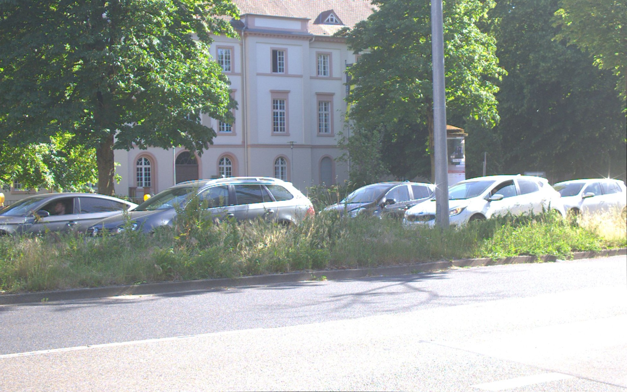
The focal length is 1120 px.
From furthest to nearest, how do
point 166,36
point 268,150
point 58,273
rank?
1. point 268,150
2. point 166,36
3. point 58,273

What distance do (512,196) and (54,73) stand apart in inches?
693

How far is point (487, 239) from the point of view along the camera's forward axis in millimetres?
19555

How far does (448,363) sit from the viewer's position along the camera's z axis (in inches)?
376

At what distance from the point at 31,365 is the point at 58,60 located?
3503 cm

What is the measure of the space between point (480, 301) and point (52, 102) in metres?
23.3

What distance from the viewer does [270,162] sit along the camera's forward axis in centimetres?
7882

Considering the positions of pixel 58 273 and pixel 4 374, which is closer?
pixel 4 374

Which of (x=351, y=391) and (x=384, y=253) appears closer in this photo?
(x=351, y=391)

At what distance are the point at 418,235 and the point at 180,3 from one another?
17482mm

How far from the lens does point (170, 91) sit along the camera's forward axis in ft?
114

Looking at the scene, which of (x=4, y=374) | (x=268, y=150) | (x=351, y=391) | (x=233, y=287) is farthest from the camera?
(x=268, y=150)

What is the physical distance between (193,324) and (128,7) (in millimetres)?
25048

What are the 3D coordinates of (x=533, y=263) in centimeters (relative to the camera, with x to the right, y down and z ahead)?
(391, 124, 1968)

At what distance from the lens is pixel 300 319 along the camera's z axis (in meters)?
12.5

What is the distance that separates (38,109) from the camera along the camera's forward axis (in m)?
34.2

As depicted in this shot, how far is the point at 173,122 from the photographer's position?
37228 mm

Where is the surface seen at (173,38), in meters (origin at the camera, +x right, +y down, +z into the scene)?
(-4.70, -5.19, 38.08)

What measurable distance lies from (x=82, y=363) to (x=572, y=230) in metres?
13.8

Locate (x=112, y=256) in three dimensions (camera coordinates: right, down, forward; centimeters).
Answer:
(-278, 90, 1564)

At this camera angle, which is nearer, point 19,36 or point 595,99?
point 19,36

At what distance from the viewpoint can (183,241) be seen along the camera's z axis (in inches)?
649

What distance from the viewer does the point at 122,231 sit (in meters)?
18.8
